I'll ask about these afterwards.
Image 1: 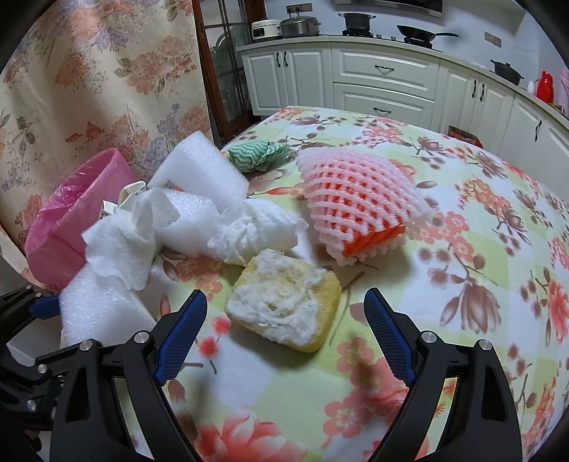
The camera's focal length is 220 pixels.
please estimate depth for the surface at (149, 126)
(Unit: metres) 0.393m
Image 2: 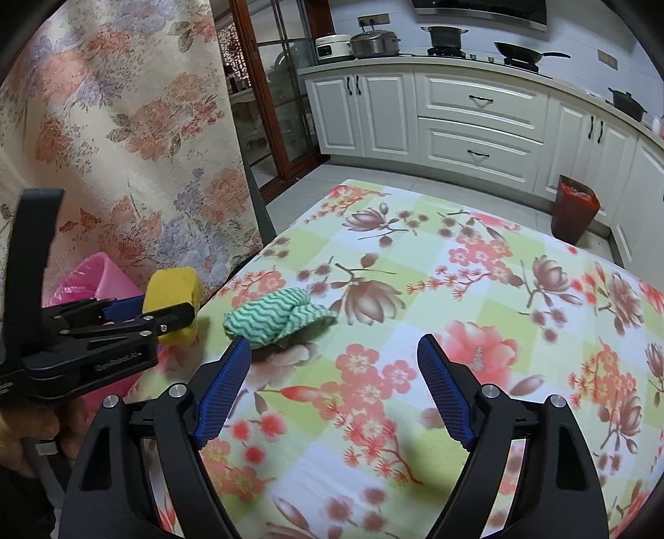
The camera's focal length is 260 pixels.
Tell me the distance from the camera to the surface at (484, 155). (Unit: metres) 1.122m
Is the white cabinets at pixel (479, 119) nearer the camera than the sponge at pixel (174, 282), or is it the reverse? the sponge
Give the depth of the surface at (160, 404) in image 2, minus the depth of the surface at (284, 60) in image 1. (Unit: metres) -1.205m
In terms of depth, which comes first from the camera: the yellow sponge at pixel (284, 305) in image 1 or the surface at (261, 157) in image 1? the yellow sponge at pixel (284, 305) in image 1
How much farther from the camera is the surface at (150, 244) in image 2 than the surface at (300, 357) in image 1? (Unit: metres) 0.229m
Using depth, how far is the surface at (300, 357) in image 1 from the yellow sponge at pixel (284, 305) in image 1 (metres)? 0.041m
